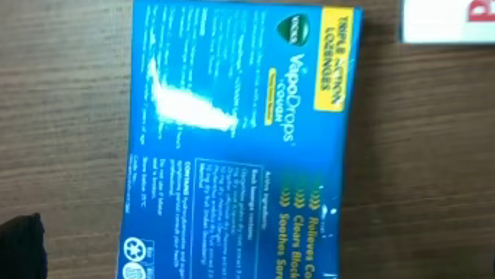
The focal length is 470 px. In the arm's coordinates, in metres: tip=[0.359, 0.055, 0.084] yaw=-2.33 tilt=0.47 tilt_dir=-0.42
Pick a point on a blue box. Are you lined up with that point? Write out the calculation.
Blue box: at (246, 65)
Going straight down, the gripper lands at: (300, 175)
Error right in the image ≈ -0.018 m
Error up in the image ≈ 0.035 m
Image right, in the arm's axes = (cos(yaw), sin(yaw)) = (cos(-2.33), sin(-2.33)) = (-0.688, -0.725)
Image up, in the arm's axes = (-sin(yaw), cos(yaw)) = (0.725, -0.688)
Move = error right * image right + error up * image up = -0.018 * (-0.688, -0.725) + 0.035 * (0.725, -0.688) = (0.038, -0.011) m
Goal = tip + move = (0.359, 0.055) + (0.038, -0.011) = (0.397, 0.044) m
Length of the move = sqrt(0.038^2 + (-0.011)^2) = 0.040 m
Lined up (within 0.02 m)? 0.040 >= 0.02, so no
